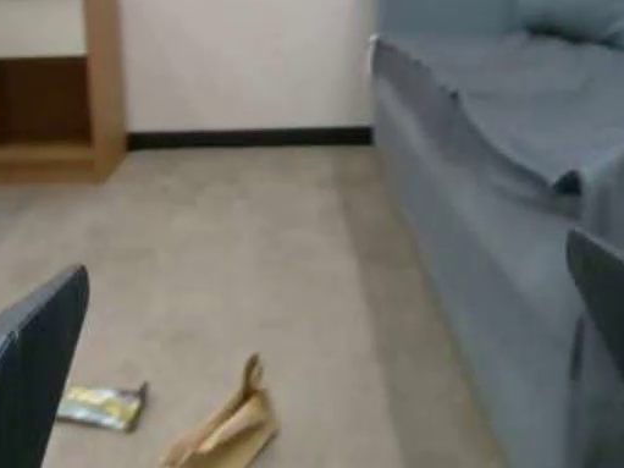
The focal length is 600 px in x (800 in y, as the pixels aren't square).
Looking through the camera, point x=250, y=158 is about 1.90 m away.
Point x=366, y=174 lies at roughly 1.73 m from the camera.
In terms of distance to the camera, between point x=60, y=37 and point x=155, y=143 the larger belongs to point x=155, y=143.
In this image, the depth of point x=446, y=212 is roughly 0.88 m.
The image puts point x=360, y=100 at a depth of 1.99 m.
